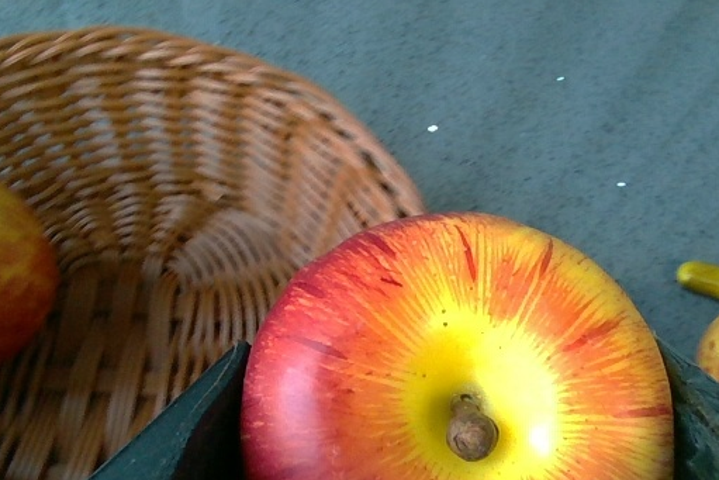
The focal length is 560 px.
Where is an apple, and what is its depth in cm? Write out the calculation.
Pixel: (457, 406)
Opposite edges: (245, 392), (669, 392)
Size in the image = 669 - 245 = 424 px
Physical size ~ 6.0 cm
Depth = focal length * physical size / size in the image = 560 * 6.0 / 424 = 7.9 cm
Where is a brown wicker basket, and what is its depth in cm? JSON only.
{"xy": [189, 171], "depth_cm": 25.0}
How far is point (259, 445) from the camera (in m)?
0.076
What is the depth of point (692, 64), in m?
0.415
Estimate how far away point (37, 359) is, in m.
0.202
